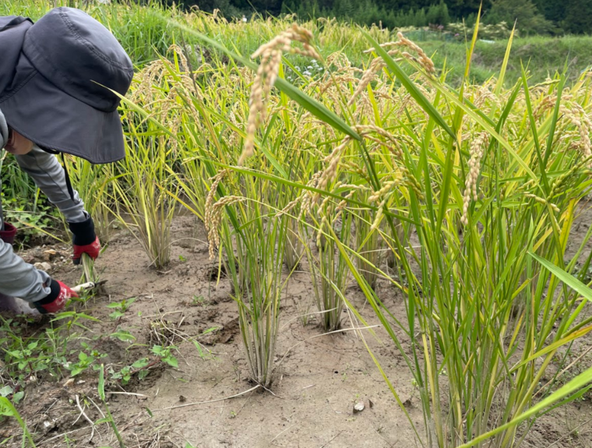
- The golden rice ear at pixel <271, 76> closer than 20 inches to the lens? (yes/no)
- No
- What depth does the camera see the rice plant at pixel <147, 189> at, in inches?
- 74.0 inches
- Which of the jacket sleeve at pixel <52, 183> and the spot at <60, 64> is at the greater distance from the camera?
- The jacket sleeve at pixel <52, 183>
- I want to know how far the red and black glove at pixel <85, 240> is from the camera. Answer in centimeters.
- 184.0 centimeters
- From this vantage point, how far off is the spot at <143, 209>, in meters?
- 1.878 meters
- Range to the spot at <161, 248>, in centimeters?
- 193.8 centimeters
